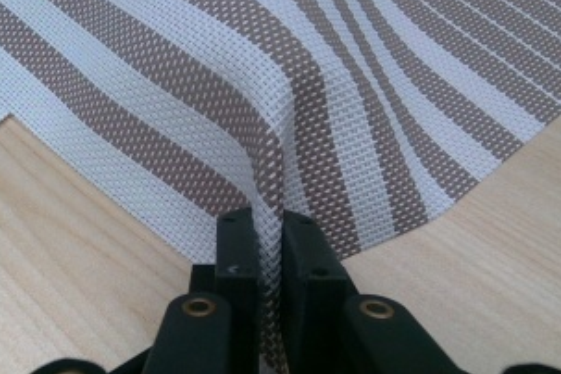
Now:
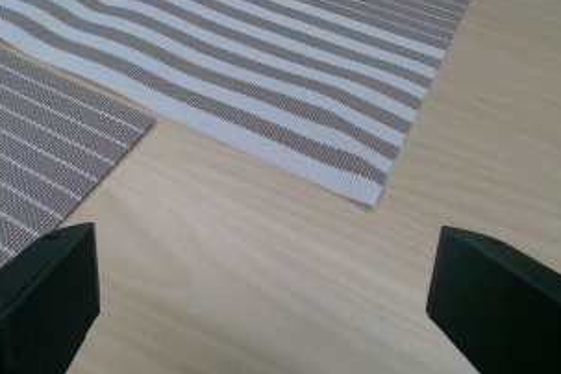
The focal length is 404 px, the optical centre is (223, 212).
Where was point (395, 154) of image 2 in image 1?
out of view
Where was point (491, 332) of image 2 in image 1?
on the gripper
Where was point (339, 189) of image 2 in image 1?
out of view
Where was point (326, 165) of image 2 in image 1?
out of view
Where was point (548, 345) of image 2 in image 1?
on the gripper
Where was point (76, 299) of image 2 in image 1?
on the gripper
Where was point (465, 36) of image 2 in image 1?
out of view
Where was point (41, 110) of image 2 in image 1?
out of view
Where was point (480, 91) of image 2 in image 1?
out of view
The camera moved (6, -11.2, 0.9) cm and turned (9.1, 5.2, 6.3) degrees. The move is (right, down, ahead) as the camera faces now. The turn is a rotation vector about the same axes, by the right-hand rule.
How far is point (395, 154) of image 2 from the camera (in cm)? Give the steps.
Same point in image 1: out of view, so can't triangulate
Depth ≈ 21.9 cm
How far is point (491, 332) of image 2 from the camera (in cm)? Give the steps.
Same point in image 1: it moves with the camera, so can't triangulate
Depth ≈ 7.9 cm
